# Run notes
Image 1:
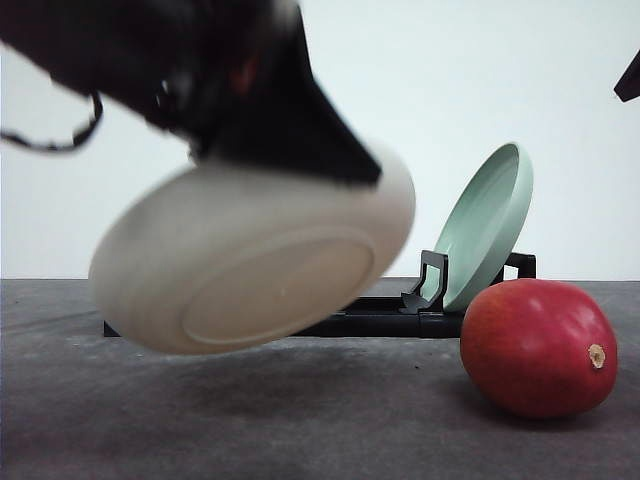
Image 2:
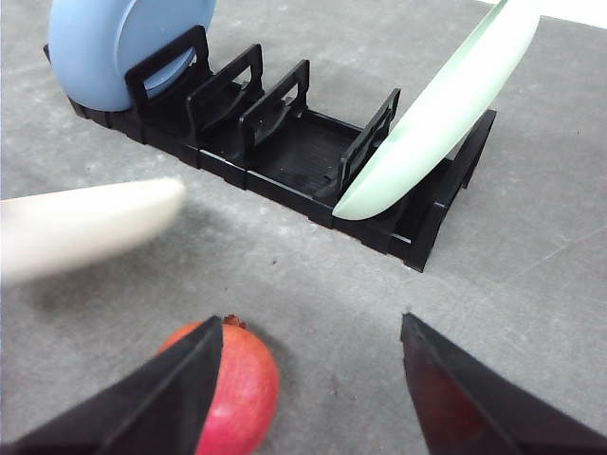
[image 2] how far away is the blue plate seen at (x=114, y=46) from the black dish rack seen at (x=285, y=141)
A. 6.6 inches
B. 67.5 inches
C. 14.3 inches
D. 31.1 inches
A

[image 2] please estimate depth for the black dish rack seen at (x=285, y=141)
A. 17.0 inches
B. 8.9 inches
A

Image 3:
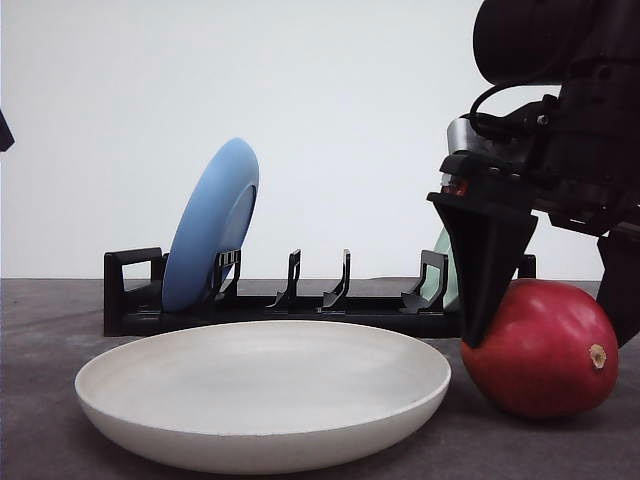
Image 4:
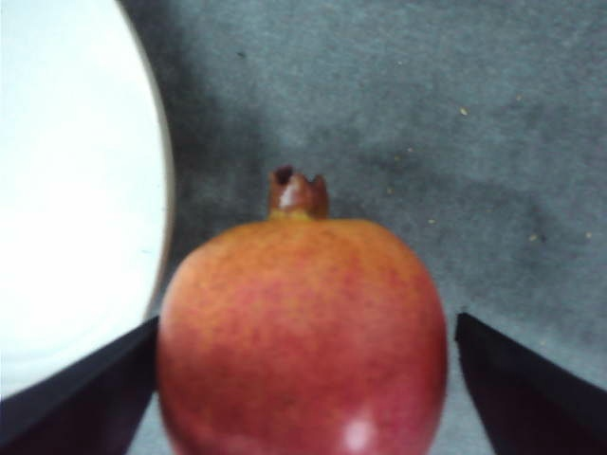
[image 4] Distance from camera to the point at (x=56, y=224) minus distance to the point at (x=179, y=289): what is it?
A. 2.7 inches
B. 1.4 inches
A

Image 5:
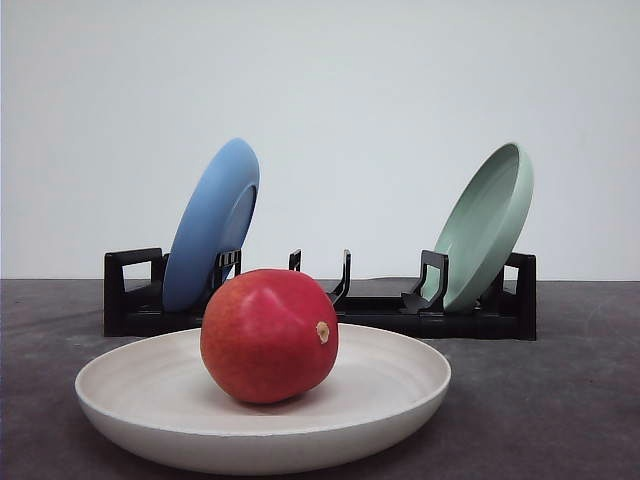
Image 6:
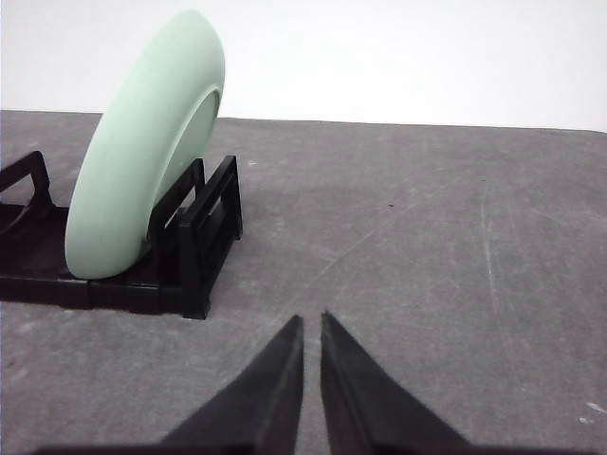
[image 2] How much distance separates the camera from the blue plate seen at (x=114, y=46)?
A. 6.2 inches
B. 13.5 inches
B

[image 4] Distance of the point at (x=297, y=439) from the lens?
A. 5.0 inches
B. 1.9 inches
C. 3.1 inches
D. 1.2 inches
C

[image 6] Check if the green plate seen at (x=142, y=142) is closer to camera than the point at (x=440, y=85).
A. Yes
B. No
A

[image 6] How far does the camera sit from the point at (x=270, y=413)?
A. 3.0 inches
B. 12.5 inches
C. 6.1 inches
A

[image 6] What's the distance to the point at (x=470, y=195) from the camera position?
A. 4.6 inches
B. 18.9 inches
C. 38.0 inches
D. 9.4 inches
B

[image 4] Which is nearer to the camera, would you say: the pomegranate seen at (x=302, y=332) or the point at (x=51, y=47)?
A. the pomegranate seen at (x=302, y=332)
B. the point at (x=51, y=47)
A

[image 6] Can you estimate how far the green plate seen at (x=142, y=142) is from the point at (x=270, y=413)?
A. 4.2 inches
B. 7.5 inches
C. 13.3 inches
B

